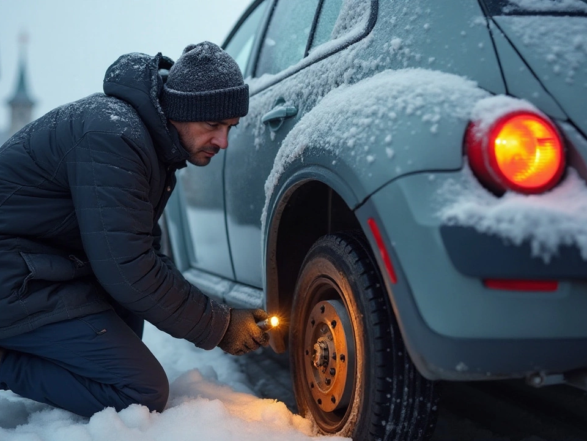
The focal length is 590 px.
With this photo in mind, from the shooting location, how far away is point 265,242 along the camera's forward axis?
214 cm

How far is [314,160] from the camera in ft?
5.60

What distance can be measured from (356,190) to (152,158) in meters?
0.87

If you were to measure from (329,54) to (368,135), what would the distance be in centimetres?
60

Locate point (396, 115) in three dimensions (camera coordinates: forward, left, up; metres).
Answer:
(1.40, -0.24, 0.25)

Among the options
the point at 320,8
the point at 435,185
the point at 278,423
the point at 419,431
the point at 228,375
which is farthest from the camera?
the point at 228,375

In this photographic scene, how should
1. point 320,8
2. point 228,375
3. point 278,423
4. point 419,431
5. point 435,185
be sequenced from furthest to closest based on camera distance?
1. point 228,375
2. point 320,8
3. point 278,423
4. point 419,431
5. point 435,185

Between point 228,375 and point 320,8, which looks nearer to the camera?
point 320,8

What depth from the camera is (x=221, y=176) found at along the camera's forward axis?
2.79 m

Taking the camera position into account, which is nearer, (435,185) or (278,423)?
(435,185)

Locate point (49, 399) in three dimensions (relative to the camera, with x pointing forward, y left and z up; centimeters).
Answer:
(204, 85, -62)

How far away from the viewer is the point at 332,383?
1776 mm

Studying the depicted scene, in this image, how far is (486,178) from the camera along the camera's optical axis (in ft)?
4.19

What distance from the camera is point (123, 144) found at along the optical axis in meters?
1.89

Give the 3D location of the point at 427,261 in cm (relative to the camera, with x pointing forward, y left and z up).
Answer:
(126, -28, -9)

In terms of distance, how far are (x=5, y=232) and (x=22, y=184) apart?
6.7 inches

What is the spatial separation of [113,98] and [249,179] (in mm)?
641

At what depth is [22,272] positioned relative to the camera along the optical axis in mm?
1962

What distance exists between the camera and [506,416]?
2299 millimetres

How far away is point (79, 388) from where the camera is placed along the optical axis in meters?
2.03

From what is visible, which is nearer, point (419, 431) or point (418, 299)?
point (418, 299)

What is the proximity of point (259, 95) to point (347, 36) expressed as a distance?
0.74 meters

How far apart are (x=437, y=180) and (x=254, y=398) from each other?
132 cm
